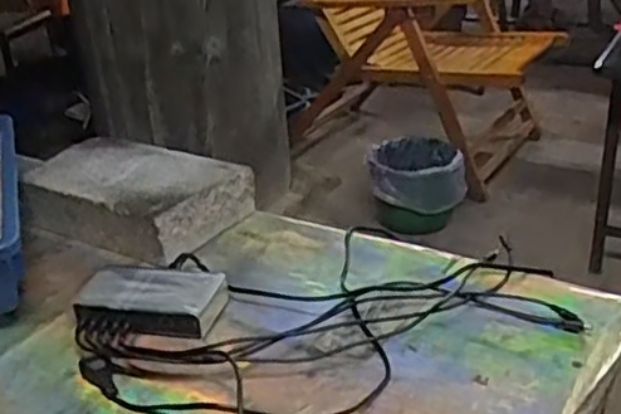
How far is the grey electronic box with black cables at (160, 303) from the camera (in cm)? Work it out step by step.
Opposite edges: (74, 296), (225, 307)
Physical size ≈ 14.0 cm
Size in pixels = sqrt((225 - 74)^2 + (307 - 296)^2) = 151 px
Focal length ≈ 780 px
Depth = focal length * physical size / size in pixels = 780 * 14.0 / 151 = 72.3 cm
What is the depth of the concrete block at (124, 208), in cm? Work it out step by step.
Opposite edges: (24, 173), (239, 221)
Physical size ≈ 25.5 cm
Size in pixels = sqrt((239 - 24)^2 + (221 - 173)^2) = 220 px
Depth = focal length * physical size / size in pixels = 780 * 25.5 / 220 = 90.4 cm
